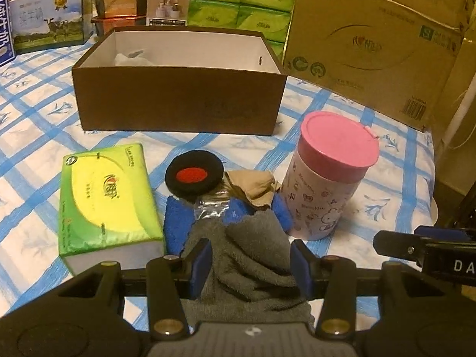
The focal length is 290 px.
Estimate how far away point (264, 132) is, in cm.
49.3
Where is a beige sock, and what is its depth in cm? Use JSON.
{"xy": [253, 190], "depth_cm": 32.0}
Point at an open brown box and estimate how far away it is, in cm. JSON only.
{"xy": [180, 102], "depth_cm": 42.5}
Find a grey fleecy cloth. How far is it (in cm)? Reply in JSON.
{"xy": [249, 258], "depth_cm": 25.8}
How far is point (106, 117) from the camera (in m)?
0.42
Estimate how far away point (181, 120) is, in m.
0.45
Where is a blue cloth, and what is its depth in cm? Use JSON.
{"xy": [176, 224], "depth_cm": 32.3}
